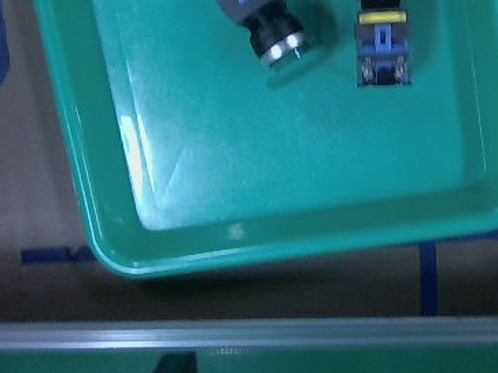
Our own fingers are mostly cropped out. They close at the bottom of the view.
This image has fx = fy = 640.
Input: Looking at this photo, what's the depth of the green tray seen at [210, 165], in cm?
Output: That's 38 centimeters.
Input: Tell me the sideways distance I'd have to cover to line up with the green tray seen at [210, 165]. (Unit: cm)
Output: 9 centimeters to the left, more or less.
